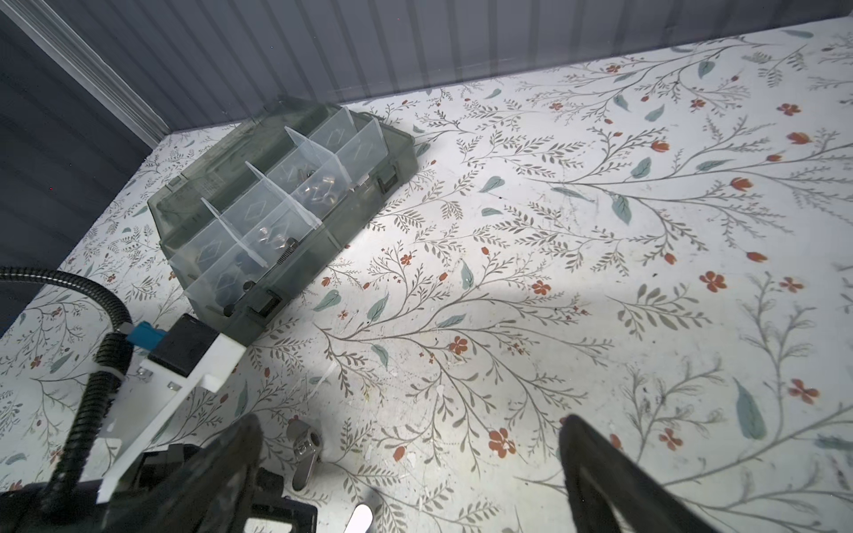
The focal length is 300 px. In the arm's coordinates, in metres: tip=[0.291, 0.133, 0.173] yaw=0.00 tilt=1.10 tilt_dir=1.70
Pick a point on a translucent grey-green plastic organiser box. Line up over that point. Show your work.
Translucent grey-green plastic organiser box: at (344, 167)
Spot straight below the gripper: (464, 462)
Error right in the image ≈ -0.112 m
Error up in the image ≈ 0.299 m
Image right, in the arm's axes = (cos(yaw), sin(yaw)) = (cos(0.00), sin(0.00)) = (1.000, 0.000)
Image up, in the arm's axes = (-sin(yaw), cos(yaw)) = (0.000, 1.000)
Move = error right × image right + error up × image up = -0.112 × (1.000, 0.000) + 0.299 × (0.000, 1.000) = (-0.112, 0.299) m
New position = tip + move = (0.291, 0.133) + (-0.112, 0.299) = (0.179, 0.432) m
Distance to move = √((-0.112)² + 0.299²) = 0.319 m
Lined up before the move (within 0.02 m)? 0.319 ≥ 0.02, so no
